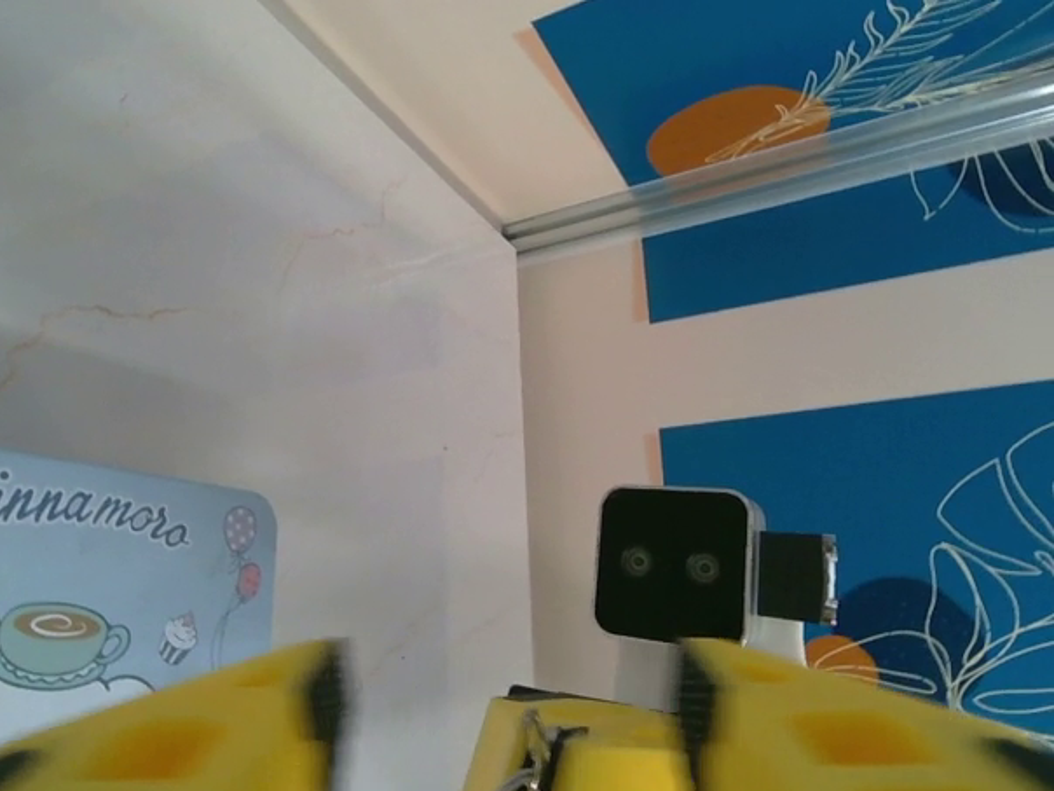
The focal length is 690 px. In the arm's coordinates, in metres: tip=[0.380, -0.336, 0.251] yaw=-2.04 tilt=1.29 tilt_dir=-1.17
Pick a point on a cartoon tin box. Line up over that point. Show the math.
Cartoon tin box: at (98, 585)
Where the gripper would land: left of the image
Gap right in the image: about 0.045 m
Gap up in the image: about 0.028 m
Image right, in the arm's axes = (cos(yaw), sin(yaw)) = (cos(-2.04), sin(-2.04)) = (-0.452, -0.892)
Image up, in the arm's axes = (-sin(yaw), cos(yaw)) = (0.892, -0.452)
Move = gap right * image right + gap up * image up = 0.045 * (-0.452, -0.892) + 0.028 * (0.892, -0.452) = (0.005, -0.053) m
New position = tip + move = (0.380, -0.336) + (0.005, -0.053) = (0.385, -0.389) m
Length of the move = sqrt(0.005^2 + (-0.053)^2) = 0.053 m
Lined up already (within 0.02 m)? 0.053 >= 0.02, so no
